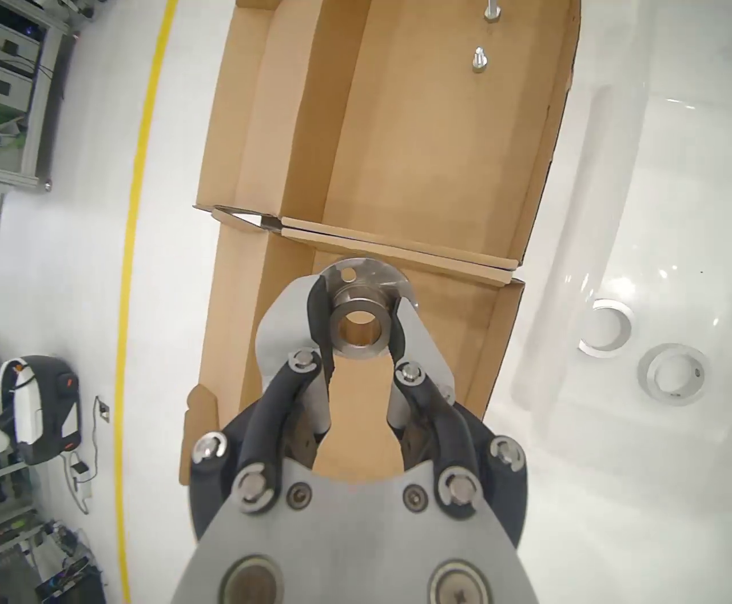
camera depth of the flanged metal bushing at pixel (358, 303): 119 mm
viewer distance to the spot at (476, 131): 256 mm
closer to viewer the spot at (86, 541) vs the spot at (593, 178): the spot at (593, 178)
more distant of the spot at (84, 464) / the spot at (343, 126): the spot at (84, 464)
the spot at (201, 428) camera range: 395 mm
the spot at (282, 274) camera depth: 298 mm
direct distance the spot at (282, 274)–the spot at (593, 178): 305 mm
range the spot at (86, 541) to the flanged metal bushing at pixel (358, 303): 3624 mm
